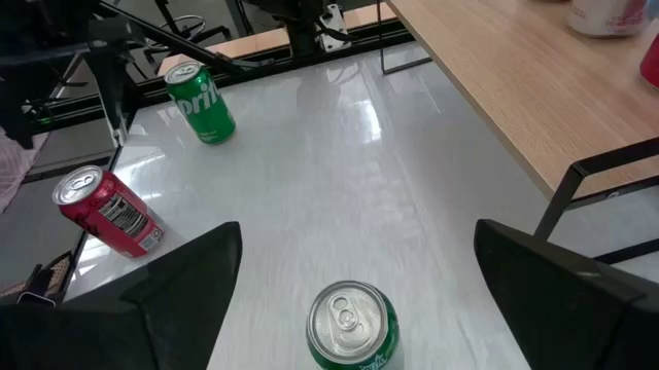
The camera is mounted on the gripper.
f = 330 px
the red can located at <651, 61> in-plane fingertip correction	right: 24 cm / up: 6 cm
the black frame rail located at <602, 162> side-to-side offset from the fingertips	right: 15 cm
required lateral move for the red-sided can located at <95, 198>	left
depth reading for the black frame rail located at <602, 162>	19 cm
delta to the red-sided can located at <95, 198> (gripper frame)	left: 26 cm / down: 8 cm / forward: 24 cm
